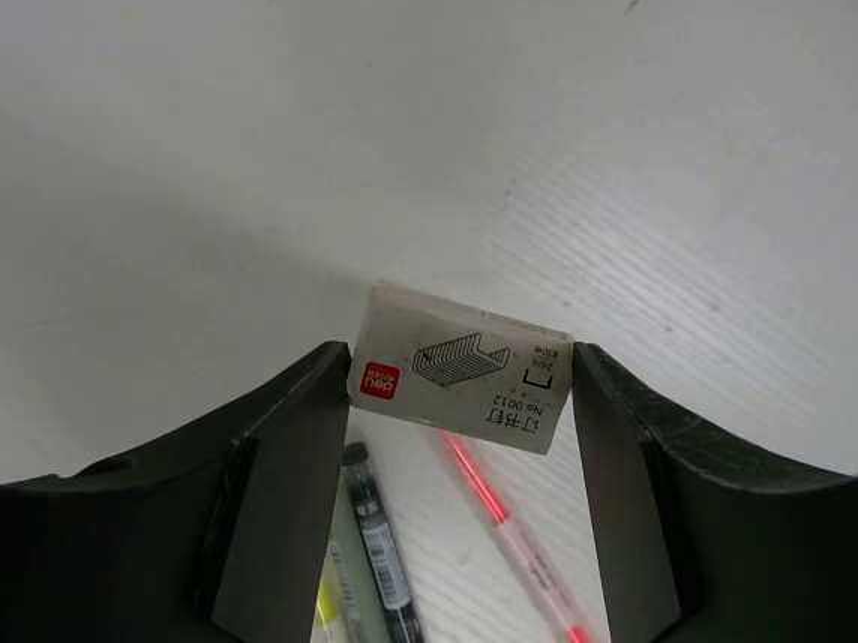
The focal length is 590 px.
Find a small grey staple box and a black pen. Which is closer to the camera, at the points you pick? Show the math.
Small grey staple box: pixel (464, 369), depth ≈ 14.0 cm
Black pen: pixel (377, 538), depth ≈ 19.7 cm
Comparison: 14.0 < 19.7
Closer: small grey staple box
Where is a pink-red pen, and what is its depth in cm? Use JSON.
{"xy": [509, 523], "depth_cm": 21.0}
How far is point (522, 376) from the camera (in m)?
0.141
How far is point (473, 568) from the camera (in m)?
0.210
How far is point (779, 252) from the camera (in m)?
0.220
